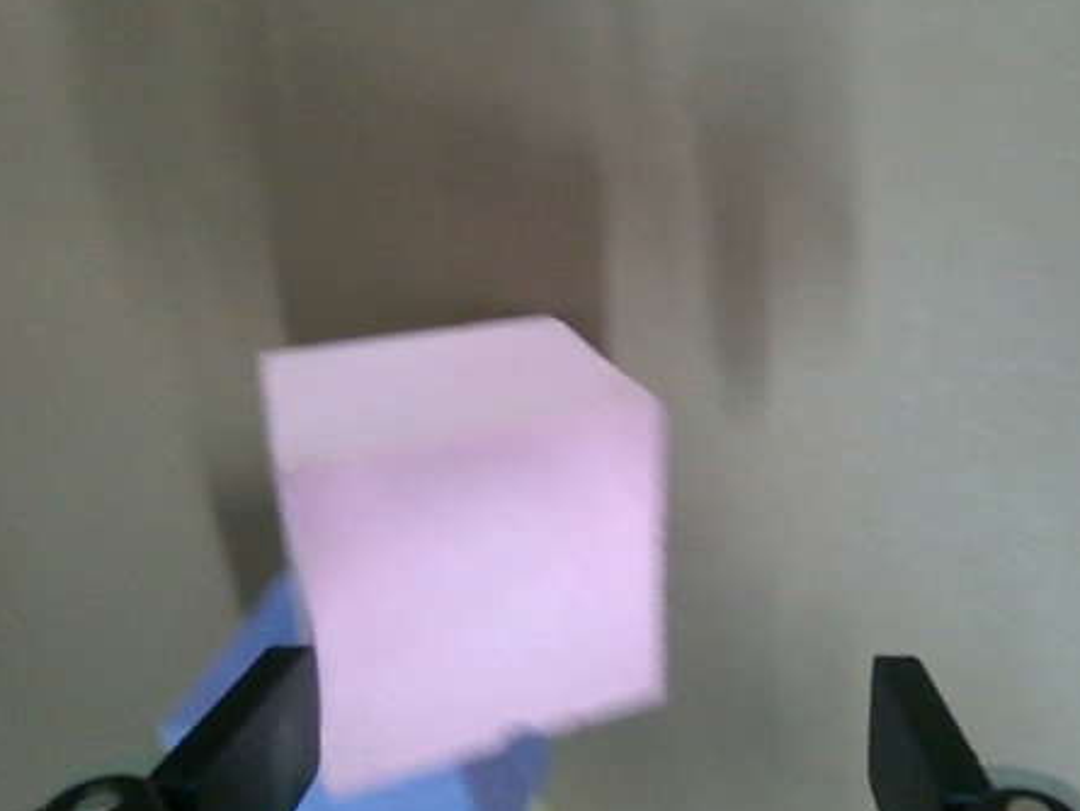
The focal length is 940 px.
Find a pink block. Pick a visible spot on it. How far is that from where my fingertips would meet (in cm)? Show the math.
Where the fingertips would meet: pixel (596, 703), depth ≈ 16.4 cm
Pink block: pixel (472, 469), depth ≈ 14.9 cm
Forward = object depth - fingertip depth = 14.9 - 16.4 = -1.5 cm
Right of the fingertips ≈ -1.9 cm
Down from the fingertips ≈ -4.3 cm
Straight-line distance = √(forward² + right² + down²) = √((-1.5)² + (-1.9)² + (-4.3)²) = 4.9 cm
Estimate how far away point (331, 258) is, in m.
0.207
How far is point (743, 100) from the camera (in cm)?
19.0
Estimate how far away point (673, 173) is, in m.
0.195
